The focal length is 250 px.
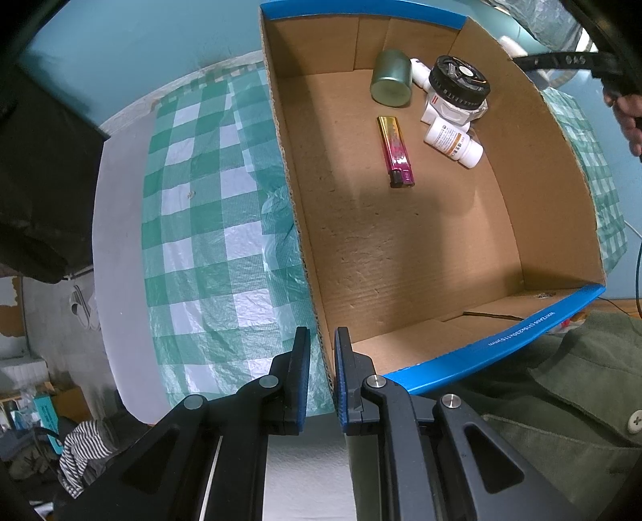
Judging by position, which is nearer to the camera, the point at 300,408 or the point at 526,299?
the point at 300,408

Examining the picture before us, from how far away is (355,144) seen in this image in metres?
0.21

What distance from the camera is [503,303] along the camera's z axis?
17.5 centimetres

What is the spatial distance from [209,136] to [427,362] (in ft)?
0.92

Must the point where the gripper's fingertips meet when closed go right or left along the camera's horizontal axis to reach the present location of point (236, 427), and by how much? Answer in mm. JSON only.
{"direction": "left", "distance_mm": 23}

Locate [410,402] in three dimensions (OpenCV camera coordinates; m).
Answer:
(0.029, 0.042, 0.065)

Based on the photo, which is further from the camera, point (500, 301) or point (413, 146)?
point (413, 146)

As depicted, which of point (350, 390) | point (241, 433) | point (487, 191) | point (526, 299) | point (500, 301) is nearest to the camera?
point (241, 433)

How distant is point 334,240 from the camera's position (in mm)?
204

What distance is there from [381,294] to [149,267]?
226 millimetres

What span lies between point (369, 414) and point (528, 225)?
0.24 meters

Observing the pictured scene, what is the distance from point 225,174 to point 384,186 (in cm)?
15.1

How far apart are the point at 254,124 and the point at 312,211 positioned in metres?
0.12

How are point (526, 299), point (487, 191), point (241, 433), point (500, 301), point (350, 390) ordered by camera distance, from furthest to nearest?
point (487, 191) → point (500, 301) → point (526, 299) → point (350, 390) → point (241, 433)

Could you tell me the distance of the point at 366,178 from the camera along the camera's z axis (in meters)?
0.21

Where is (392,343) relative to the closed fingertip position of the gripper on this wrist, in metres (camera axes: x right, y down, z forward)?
(0.052, 0.017, 0.033)

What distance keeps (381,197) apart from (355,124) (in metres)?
0.08

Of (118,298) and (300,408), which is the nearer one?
(300,408)

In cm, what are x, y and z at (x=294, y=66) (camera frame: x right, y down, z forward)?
(-2.8, -22.9, 20.6)

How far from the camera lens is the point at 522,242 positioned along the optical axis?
7.58 inches

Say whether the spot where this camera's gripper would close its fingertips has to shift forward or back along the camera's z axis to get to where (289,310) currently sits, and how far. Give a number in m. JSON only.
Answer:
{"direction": "forward", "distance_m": 0.070}

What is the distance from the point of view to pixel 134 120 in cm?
22.6

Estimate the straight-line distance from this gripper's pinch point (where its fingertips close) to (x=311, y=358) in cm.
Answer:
7.8

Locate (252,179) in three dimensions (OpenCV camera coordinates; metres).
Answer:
(-0.062, -0.084, 0.213)

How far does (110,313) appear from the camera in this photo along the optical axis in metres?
0.20

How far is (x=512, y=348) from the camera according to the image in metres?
0.09

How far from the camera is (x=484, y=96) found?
5.73 inches
